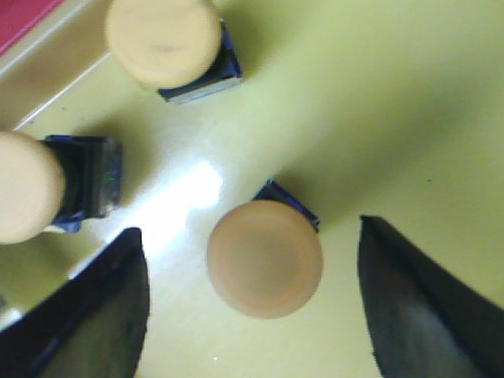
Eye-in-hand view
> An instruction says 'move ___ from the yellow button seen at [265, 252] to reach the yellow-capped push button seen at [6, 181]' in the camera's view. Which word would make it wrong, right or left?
Right.
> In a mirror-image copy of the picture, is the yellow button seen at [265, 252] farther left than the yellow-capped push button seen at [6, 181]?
Yes.
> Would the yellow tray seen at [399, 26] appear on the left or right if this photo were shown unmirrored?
Right.
